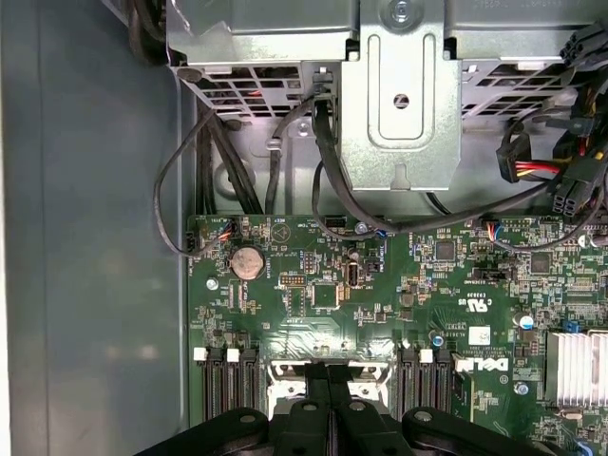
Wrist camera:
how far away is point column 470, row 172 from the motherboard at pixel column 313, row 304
Roughly 13.3 cm.
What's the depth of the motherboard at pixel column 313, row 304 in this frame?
Roughly 23.8 cm.
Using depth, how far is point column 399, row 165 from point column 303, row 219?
Roughly 9.6 cm.
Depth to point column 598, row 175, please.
Roughly 14.3 cm.
